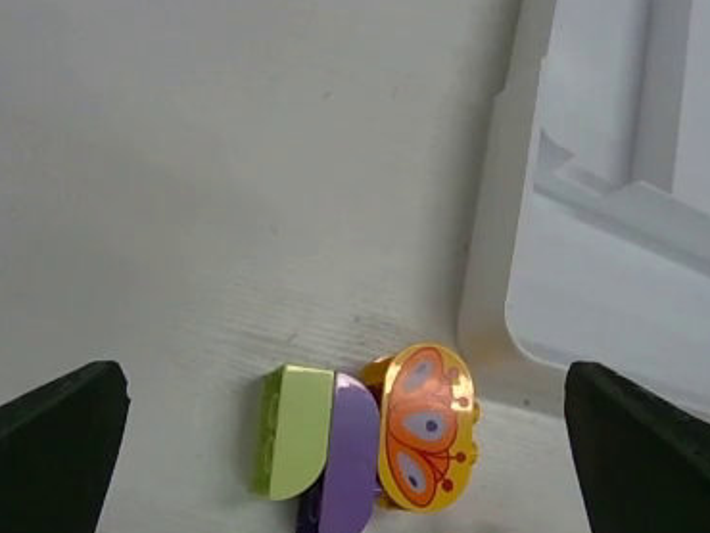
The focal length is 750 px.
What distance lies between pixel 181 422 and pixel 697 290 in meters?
0.260

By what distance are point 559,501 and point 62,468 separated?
0.822 ft

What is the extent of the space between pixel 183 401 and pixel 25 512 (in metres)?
0.172

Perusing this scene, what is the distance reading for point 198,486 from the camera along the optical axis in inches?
10.75

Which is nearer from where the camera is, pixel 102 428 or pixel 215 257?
pixel 102 428

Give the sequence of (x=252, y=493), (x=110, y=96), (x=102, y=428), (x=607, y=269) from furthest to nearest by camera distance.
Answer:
1. (x=607, y=269)
2. (x=110, y=96)
3. (x=252, y=493)
4. (x=102, y=428)

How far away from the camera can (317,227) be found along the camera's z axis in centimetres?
31.5

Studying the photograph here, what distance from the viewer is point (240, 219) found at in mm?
305

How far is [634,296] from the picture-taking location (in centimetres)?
35.9

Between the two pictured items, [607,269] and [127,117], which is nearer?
[127,117]

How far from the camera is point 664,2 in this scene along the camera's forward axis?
0.410 meters

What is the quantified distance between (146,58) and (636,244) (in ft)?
0.793

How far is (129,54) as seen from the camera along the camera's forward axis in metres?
0.307

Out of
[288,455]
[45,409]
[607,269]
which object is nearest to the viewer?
[45,409]

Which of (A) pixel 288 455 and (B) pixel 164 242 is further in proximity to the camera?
(B) pixel 164 242

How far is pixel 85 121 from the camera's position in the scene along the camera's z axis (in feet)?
0.965

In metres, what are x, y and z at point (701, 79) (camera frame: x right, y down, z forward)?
(0.191, -0.103, 0.409)

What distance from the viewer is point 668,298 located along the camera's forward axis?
365mm

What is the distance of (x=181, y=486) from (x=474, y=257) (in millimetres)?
152

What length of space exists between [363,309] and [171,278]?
78 mm

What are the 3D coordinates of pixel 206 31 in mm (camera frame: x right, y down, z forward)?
(-62, -98, 321)

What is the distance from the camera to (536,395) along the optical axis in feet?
1.081

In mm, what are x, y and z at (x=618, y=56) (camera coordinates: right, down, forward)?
(138, -110, 391)
